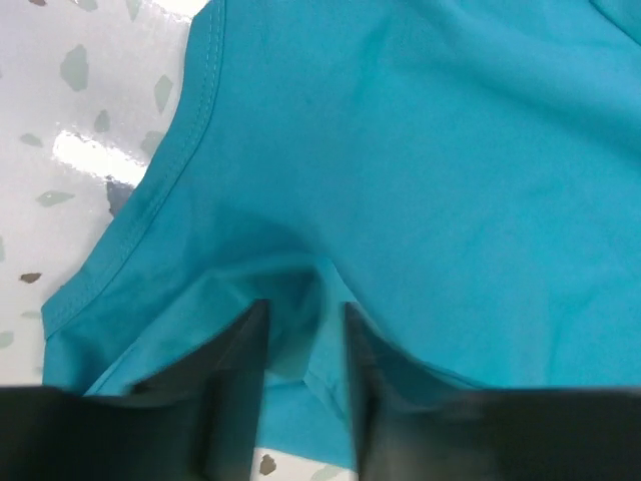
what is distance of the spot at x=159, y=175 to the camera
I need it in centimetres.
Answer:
17.4
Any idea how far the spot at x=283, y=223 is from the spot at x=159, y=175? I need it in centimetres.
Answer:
6.0
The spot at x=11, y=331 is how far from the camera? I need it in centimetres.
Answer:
18.9
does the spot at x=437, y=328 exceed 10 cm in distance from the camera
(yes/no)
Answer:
Yes
